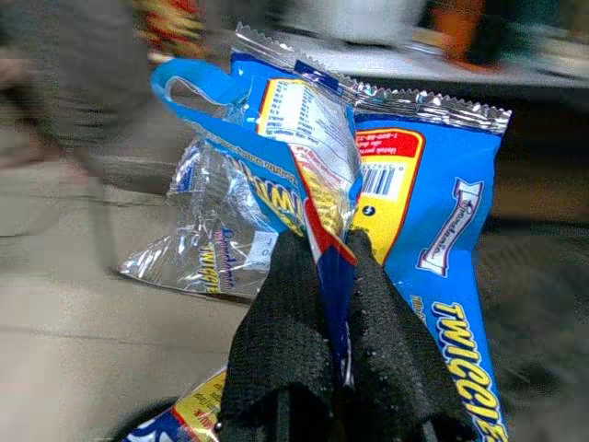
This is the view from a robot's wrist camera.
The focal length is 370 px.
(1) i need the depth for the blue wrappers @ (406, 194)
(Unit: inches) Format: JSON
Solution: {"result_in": 4.5}
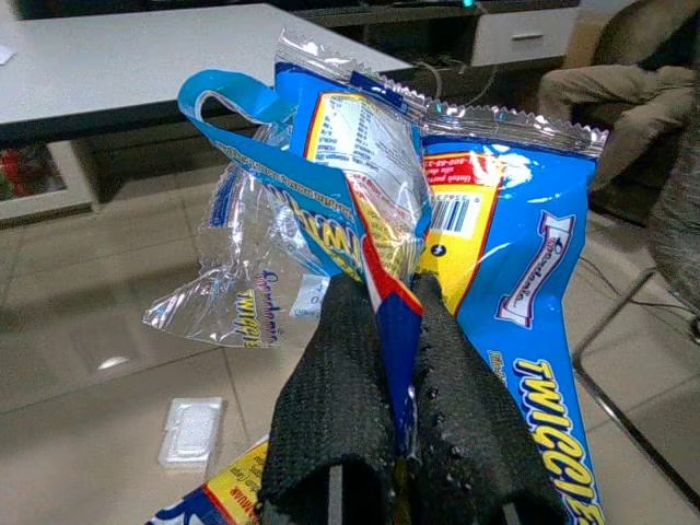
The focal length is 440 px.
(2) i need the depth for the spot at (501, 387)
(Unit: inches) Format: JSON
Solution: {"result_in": 2.5}
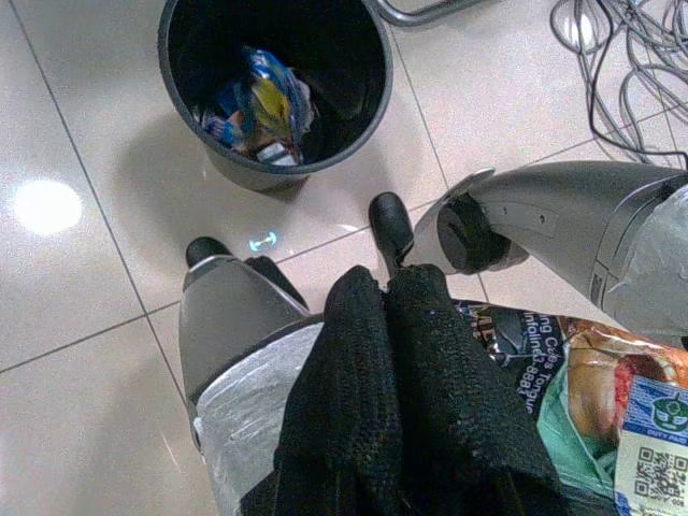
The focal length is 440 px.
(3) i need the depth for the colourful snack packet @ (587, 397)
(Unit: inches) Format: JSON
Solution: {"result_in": 3.5}
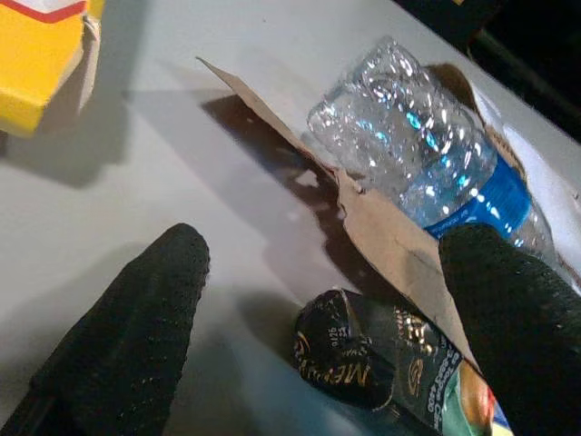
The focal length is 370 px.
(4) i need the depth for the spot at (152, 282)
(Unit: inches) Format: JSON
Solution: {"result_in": 2.8}
